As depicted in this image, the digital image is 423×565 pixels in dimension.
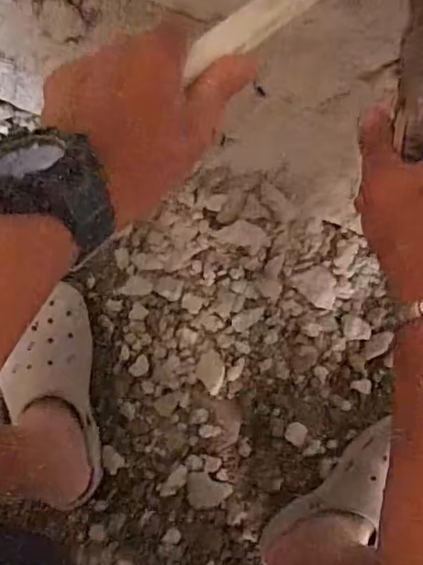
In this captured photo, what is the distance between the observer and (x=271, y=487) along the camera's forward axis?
26.06 inches

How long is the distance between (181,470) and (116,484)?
7.4 centimetres

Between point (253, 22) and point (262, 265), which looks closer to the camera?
point (253, 22)

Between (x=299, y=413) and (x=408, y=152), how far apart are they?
0.397 meters

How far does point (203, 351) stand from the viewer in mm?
646

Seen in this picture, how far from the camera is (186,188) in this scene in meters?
0.622

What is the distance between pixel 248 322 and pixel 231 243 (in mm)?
87

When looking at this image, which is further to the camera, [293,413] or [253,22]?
[293,413]

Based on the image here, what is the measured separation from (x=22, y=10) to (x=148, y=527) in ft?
1.755

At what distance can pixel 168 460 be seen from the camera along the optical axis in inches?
25.38

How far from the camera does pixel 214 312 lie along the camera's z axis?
64.1 cm

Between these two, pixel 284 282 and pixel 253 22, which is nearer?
pixel 253 22

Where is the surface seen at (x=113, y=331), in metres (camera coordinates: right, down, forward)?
(-0.108, 0.056, 0.648)

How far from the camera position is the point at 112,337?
64.8 cm

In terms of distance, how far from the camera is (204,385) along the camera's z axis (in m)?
0.645

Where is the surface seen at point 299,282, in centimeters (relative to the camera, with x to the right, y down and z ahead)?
(9.6, 0.2, 64.3)

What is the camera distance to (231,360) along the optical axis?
2.122 ft

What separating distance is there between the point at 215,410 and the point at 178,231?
0.200 m

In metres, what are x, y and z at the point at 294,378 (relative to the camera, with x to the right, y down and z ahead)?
(0.095, 0.111, 0.666)

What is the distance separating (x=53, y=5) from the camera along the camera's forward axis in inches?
22.27

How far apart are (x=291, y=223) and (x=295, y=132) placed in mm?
89
